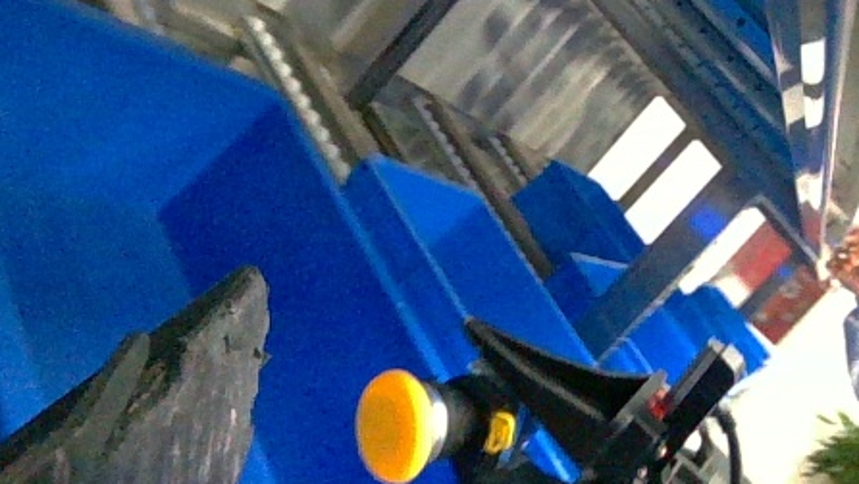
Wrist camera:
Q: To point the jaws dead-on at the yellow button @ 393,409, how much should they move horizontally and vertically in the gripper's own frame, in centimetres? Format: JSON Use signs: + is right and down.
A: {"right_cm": -5.1, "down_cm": 17.6}
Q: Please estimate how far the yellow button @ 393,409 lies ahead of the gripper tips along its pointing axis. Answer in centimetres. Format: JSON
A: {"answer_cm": 12.8}
